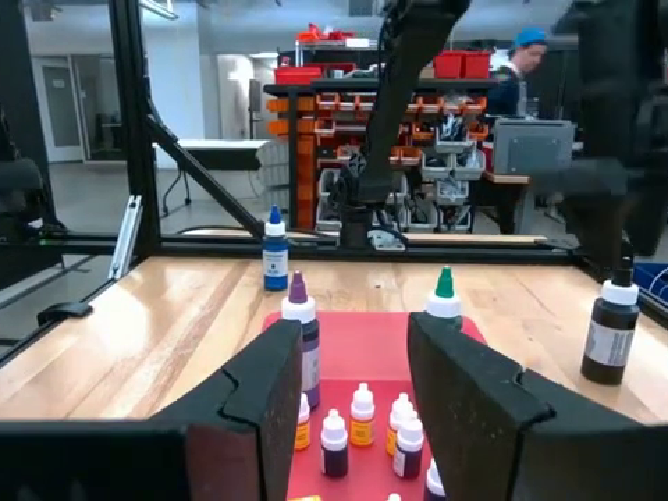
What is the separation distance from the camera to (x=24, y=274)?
2893mm

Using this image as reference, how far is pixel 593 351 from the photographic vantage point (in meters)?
0.43

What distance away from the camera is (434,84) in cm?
215.4

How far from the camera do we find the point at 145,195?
0.73 m

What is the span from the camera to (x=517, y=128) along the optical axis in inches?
84.45

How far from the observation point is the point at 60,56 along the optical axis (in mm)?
4256

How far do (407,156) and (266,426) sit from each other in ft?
7.64

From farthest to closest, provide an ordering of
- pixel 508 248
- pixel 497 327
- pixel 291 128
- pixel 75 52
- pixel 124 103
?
pixel 75 52 → pixel 291 128 → pixel 508 248 → pixel 124 103 → pixel 497 327

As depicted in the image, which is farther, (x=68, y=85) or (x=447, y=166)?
(x=68, y=85)

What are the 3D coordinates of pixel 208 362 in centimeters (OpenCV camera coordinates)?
(-12.7, 11.3, 44.5)

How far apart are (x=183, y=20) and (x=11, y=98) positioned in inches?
93.85

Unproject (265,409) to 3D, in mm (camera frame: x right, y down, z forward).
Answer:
(-10, 22, 61)

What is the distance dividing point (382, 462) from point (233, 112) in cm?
475.3

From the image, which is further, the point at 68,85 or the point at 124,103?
the point at 68,85

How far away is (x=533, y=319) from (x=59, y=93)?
511.9 centimetres

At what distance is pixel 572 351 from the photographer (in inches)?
18.94

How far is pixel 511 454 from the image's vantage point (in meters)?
0.06

